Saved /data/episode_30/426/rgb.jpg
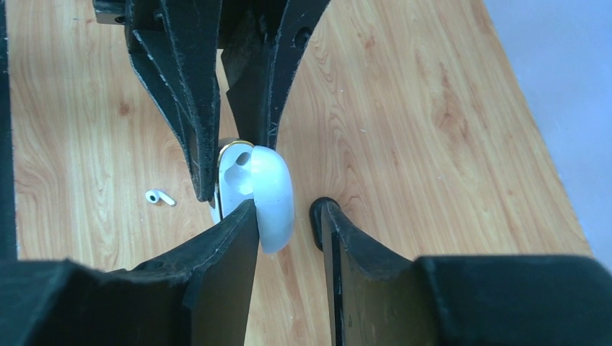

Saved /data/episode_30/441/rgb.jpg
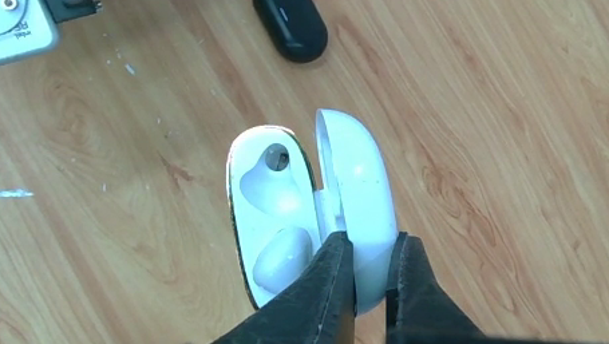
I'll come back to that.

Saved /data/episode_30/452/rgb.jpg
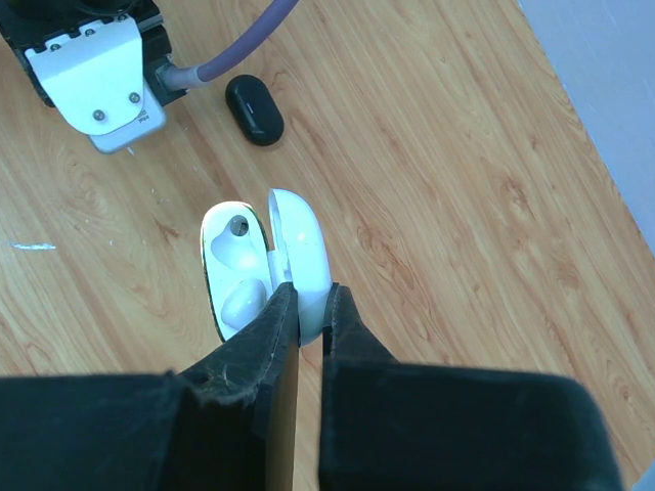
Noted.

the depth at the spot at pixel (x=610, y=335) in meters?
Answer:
About 0.524 m
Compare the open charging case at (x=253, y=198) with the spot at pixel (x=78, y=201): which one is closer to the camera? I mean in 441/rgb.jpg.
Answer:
The open charging case at (x=253, y=198)
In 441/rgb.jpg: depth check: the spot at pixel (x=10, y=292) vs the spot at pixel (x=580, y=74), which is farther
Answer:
The spot at pixel (x=580, y=74)
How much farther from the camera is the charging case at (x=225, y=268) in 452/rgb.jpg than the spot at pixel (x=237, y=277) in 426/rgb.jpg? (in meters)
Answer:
0.052 m
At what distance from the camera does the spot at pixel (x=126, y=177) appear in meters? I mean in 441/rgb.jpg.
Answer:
About 0.385 m
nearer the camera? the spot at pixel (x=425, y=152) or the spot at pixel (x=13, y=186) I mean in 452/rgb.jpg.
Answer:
The spot at pixel (x=13, y=186)
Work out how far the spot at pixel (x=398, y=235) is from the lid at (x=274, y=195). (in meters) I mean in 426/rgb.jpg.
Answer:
About 0.303 m
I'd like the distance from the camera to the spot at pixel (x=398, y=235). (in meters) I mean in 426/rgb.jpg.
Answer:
About 0.397 m
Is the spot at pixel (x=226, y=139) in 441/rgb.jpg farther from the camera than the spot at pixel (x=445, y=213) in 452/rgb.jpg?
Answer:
No
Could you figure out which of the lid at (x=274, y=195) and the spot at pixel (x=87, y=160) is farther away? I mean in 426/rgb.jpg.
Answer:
The spot at pixel (x=87, y=160)
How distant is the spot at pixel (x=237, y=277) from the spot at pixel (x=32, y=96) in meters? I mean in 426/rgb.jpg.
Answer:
About 0.404 m
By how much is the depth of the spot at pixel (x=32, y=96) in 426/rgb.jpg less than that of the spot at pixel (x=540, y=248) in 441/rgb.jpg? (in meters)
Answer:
0.083 m
